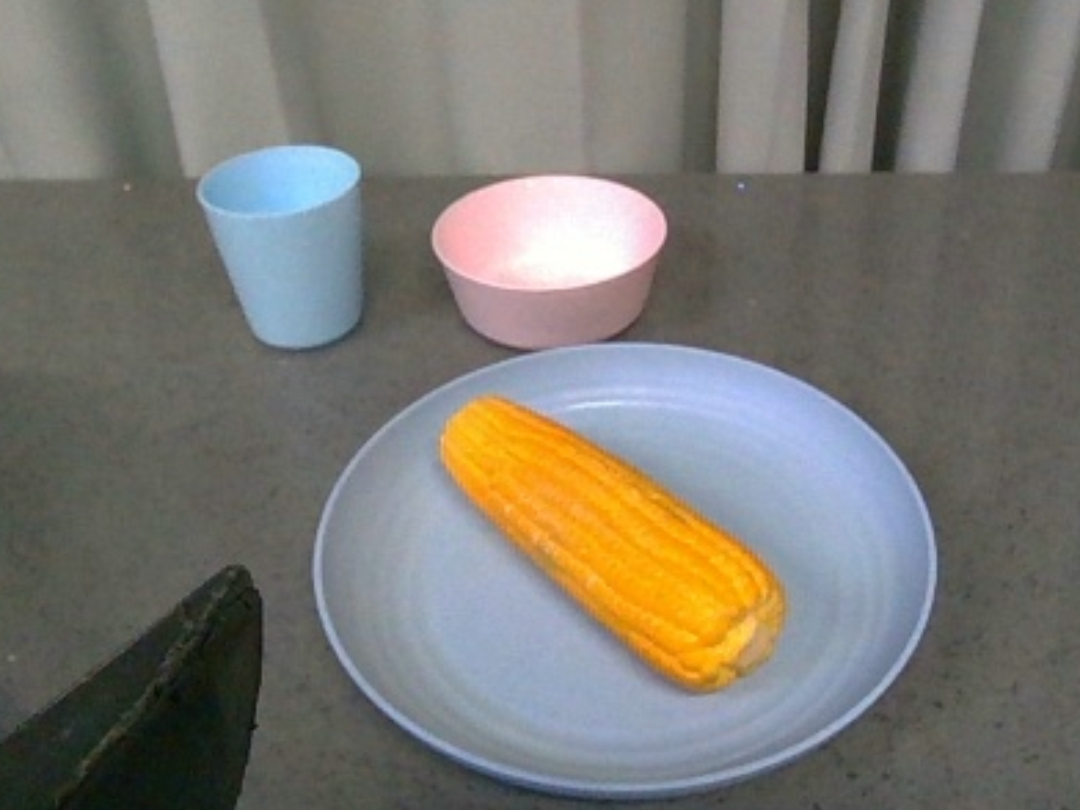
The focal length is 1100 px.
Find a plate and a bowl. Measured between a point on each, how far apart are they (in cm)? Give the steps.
Plate: at (444, 624), depth ≈ 38.6 cm
Bowl: at (549, 257), depth ≈ 60.6 cm
Gap in the image plane ≈ 14.8 cm
Depth gap = 60.6 - 38.6 = 22.0 cm
Straight-line distance = sqrt(gap in the image plane^2 + depth gap^2) = sqrt(14.8^2 + 22.0^2) = 26.5 cm
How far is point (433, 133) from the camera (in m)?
0.725
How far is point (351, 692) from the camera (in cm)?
36.9
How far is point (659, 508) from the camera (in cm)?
37.6
